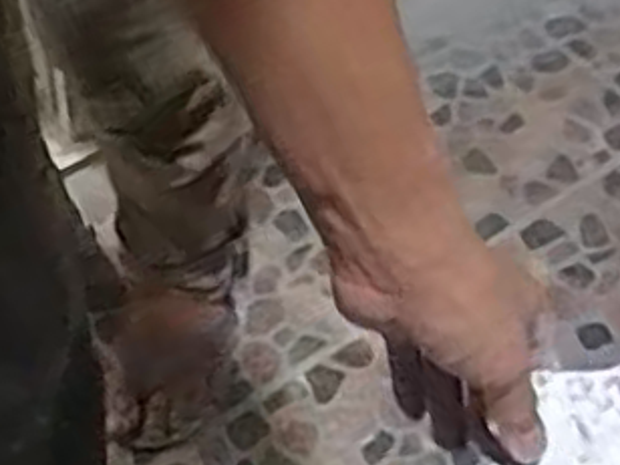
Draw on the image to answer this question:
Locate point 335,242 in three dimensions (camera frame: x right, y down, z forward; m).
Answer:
(0.010, 0.004, 0.493)

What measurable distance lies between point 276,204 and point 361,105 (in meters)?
0.808

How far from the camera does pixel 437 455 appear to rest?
1.082 metres

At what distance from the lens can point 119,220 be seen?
1.091m

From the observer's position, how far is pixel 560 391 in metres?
0.602

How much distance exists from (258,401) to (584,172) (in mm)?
454

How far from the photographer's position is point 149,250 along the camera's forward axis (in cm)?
108.2

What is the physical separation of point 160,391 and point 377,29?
28.87 inches

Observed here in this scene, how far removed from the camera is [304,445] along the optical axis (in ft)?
3.599

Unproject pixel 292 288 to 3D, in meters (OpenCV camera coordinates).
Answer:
(-0.018, 0.056, 1.209)

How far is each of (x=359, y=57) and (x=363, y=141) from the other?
33 mm

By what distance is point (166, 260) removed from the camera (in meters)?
1.083

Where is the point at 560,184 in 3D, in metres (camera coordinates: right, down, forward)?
(0.268, -0.052, 1.328)

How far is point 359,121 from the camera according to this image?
450mm

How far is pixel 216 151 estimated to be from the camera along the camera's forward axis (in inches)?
34.23

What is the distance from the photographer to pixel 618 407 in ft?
1.958
